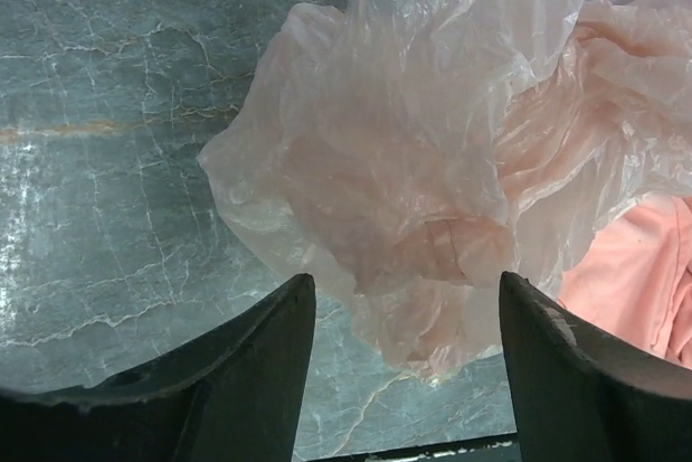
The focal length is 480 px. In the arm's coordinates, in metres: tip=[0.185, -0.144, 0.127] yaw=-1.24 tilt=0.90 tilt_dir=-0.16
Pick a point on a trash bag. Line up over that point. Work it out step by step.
Trash bag: pixel (471, 114)
Where the gripper would land: (373, 272)
Gap right in the picture ≈ 0.018 m
Gap up in the picture ≈ 0.052 m
Picture right, in the arm's axes = (cos(yaw), sin(yaw)) = (cos(-1.24), sin(-1.24)) = (0.325, -0.946)
Picture up, in the arm's axes = (-sin(yaw), cos(yaw)) = (0.946, 0.325)
Move = gap right * picture right + gap up * picture up = 0.018 * (0.325, -0.946) + 0.052 * (0.946, 0.325) = (0.055, 0.000) m
Target = tip + move = (0.185, -0.144) + (0.055, 0.000) = (0.240, -0.144) m
Length of the move = sqrt(0.055^2 + 0.000^2) = 0.055 m
Already lined up (within 0.02 m)? 0.055 >= 0.02, so no
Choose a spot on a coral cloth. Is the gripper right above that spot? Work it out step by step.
Coral cloth: pixel (674, 282)
Where the gripper would land: (373, 272)
Gap right in the picture ≈ 0.316 m
Gap up in the picture ≈ -0.061 m
Picture right, in the arm's axes = (cos(yaw), sin(yaw)) = (cos(-1.24), sin(-1.24)) = (0.325, -0.946)
Picture up, in the arm's axes = (-sin(yaw), cos(yaw)) = (0.946, 0.325)
Move = gap right * picture right + gap up * picture up = 0.316 * (0.325, -0.946) + (-0.061) * (0.946, 0.325) = (0.045, -0.319) m
Target = tip + move = (0.185, -0.144) + (0.045, -0.319) = (0.230, -0.463) m
Length of the move = sqrt(0.045^2 + (-0.319)^2) = 0.322 m
Lined up (within 0.02 m)? 0.322 >= 0.02, so no
